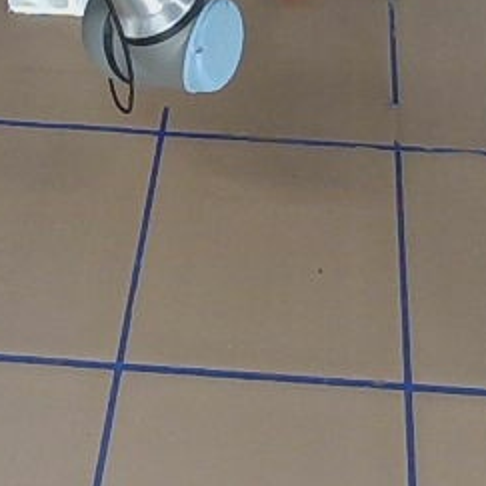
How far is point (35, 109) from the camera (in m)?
1.284
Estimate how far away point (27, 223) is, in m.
1.155
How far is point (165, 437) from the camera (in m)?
0.971
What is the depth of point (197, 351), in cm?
103.2
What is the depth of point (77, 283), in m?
1.094
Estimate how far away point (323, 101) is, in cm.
129.6
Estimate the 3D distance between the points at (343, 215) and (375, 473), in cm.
38.2
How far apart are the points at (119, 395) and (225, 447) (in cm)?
16.1
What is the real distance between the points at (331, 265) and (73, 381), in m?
0.403
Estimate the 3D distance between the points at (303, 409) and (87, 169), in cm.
51.9
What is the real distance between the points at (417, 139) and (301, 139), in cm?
19.7
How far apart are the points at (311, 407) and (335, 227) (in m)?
0.281
